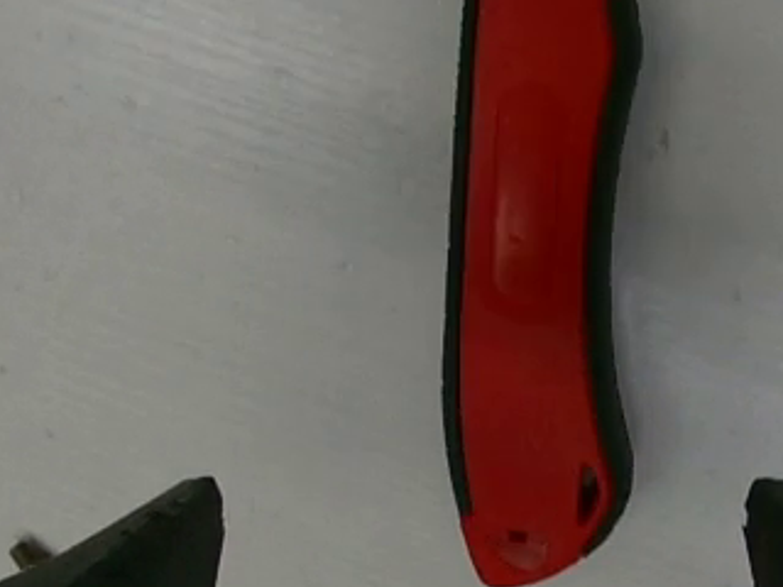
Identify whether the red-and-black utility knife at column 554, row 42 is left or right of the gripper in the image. right
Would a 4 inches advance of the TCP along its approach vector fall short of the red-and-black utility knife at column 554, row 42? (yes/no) no
